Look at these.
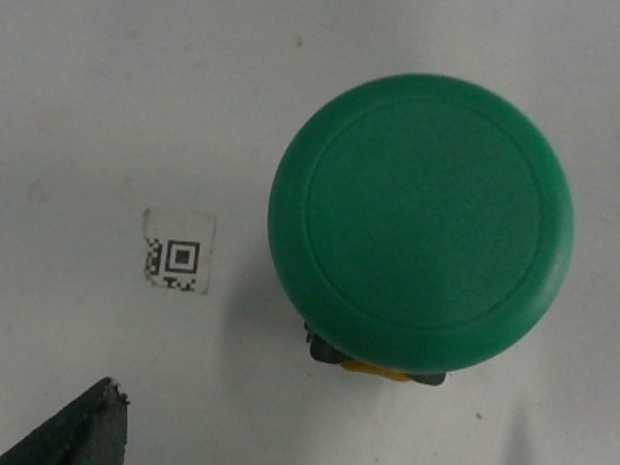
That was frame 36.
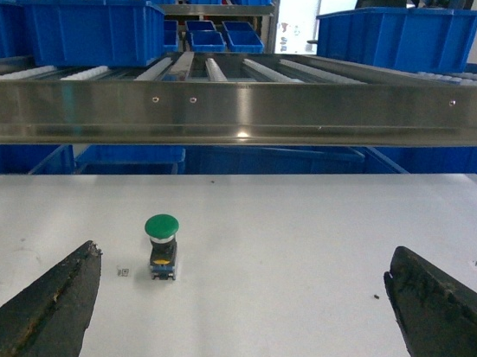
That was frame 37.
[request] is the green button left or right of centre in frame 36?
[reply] right
